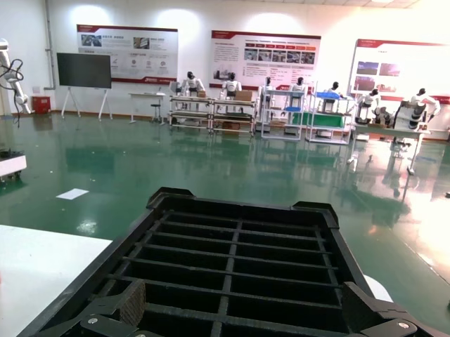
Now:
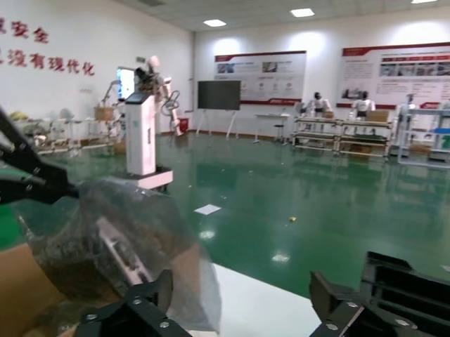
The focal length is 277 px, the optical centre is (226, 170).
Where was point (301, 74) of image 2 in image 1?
[175, 52]
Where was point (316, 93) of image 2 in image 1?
[189, 73]
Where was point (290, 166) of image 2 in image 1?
[169, 145]
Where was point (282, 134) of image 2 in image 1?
[159, 114]
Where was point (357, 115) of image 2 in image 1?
[227, 95]
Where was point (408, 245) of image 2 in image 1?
[263, 203]
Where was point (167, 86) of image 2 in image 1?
[3, 52]
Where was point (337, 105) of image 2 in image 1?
[209, 85]
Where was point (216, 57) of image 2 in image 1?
[78, 26]
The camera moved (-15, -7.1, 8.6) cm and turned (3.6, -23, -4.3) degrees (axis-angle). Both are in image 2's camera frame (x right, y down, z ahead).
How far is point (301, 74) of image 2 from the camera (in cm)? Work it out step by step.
Match in image 1: (175, 52)
Lens distortion: small
Corrected for the turn = (175, 52) rotated by (-3.6, 23, 4.3) degrees = (296, 72)
Parallax in x = 296 − 301 = -5 px, too small to triangulate
Estimated depth ≈ 643.5 cm
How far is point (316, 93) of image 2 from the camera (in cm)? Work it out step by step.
Match in image 1: (189, 73)
Lens distortion: small
Corrected for the turn = (189, 73) rotated by (-3.6, 23, 4.3) degrees = (309, 91)
Parallax in x = 309 − 316 = -7 px, too small to triangulate
Estimated depth ≈ 633.5 cm
